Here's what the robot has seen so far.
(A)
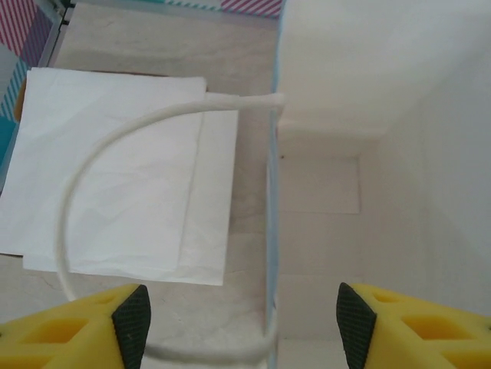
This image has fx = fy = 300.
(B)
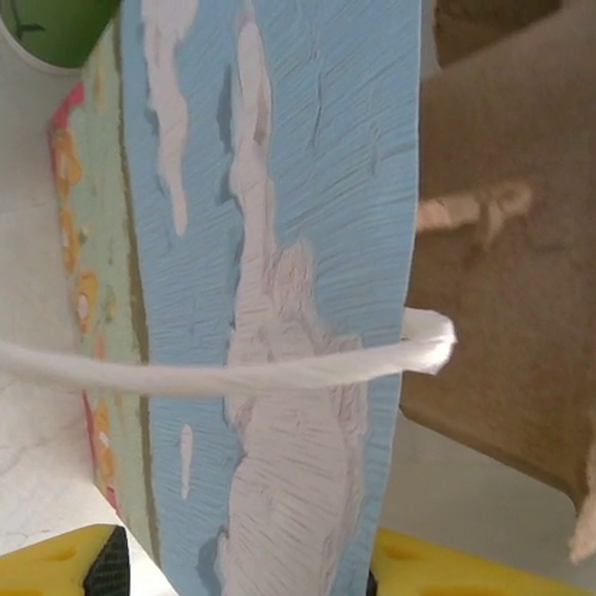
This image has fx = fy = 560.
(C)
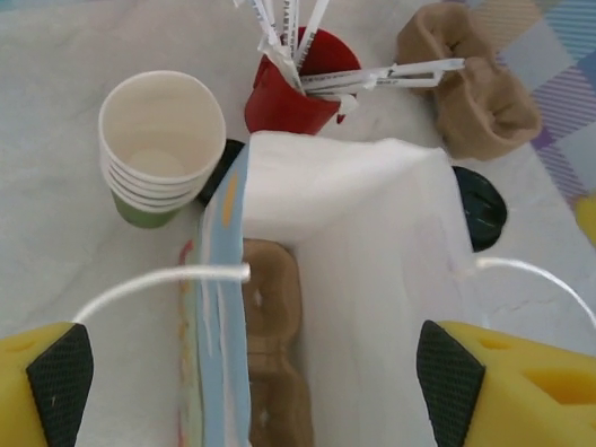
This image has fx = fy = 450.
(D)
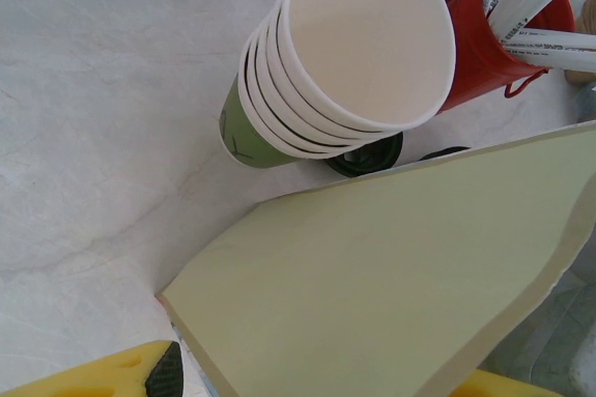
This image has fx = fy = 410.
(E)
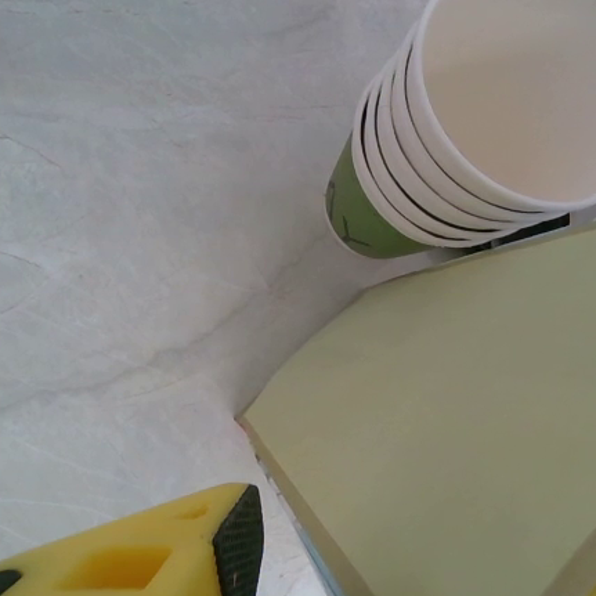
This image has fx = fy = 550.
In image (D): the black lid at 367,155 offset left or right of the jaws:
0.093 metres right
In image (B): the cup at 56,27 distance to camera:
0.274 metres
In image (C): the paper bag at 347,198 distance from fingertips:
0.230 metres
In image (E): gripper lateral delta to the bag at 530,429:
0.023 metres right
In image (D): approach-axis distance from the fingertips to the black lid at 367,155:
0.277 metres
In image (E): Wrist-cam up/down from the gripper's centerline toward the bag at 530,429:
up
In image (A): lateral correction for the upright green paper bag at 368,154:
right
